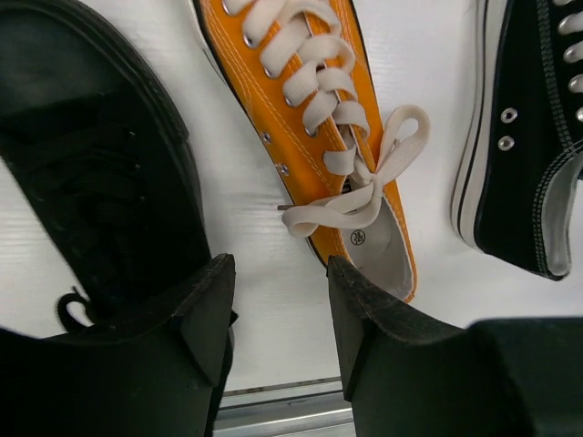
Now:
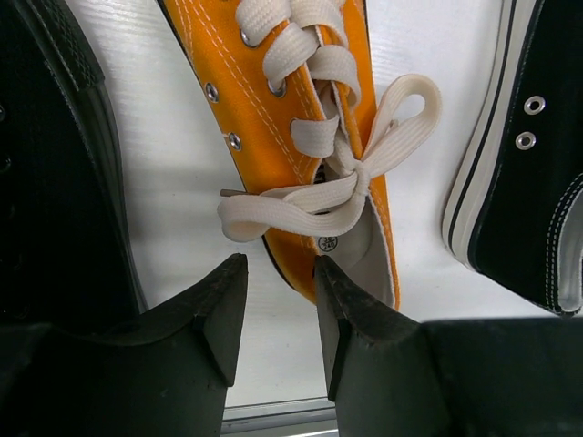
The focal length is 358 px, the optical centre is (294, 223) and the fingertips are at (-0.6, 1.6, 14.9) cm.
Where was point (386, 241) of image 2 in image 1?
[401, 230]
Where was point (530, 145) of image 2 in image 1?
[510, 146]
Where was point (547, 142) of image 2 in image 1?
[523, 142]
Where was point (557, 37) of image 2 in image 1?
[517, 65]
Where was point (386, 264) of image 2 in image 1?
[404, 248]
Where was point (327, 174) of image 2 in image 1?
[352, 185]
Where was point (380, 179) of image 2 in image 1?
[392, 184]
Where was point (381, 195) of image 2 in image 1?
[394, 196]
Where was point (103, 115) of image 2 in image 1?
[191, 158]
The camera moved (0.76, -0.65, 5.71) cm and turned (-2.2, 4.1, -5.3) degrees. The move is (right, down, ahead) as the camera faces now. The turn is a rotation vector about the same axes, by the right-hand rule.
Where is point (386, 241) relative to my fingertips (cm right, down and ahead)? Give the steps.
Match in image 1: (401, 230)
Lens distortion: small
With the camera's turn undone = (401, 230) rotated by (2.2, -4.1, 5.3) degrees = (373, 225)
Disparity in y = 225 - 241 = -16 px
Pixels from centre = 225 - 223 = 2 px
Depth = (focal length × move down - pixels from centre × move ahead) / disparity = (358 × (-0.65) - 2 × 5.71) / (-16) = (-232.7 - 11.42) / (-16) = -244.12 / (-16) = 15.3 cm
Right of the camera = (x - centre x) × depth / focal length = (386 - 294) × 15.3 / 358 = 3.9 cm
Down from the camera = (y - centre y) × depth / focal length = (241 - 223) × 15.3 / 358 = 0.8 cm
Offset = (right, down, depth) - fingertips = (3.9, 0.8, 15.3) - (-0.6, 1.6, 14.9) = (4.5, -0.8, 0.4) cm
Between the fingers? maybe
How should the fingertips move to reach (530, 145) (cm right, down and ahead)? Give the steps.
Match in image 1: (510, 146)
Lens distortion: small
With the camera's turn undone = (510, 146) rotated by (2.2, -4.1, 5.3) degrees = (484, 153)
Disparity in x = 484 - 530 = -46 px
Pixels from centre = 484 - 294 = 190 px
Depth = (focal length × move right - pixels from centre × move ahead) / disparity = (358 × 0.76 - 190 × 5.71) / (-46) = (272.08 - 1084.9) / (-46) = -812.82 / (-46) = 17.7 cm
Right of the camera ≈ 11.9 cm
Down from the camera ≈ -3.9 cm
Offset = (right, down, depth) - fingertips = (11.9, -3.9, 17.7) - (-0.6, 1.6, 14.9) = (12.5, -5.5, 2.8) cm
Between the fingers? no
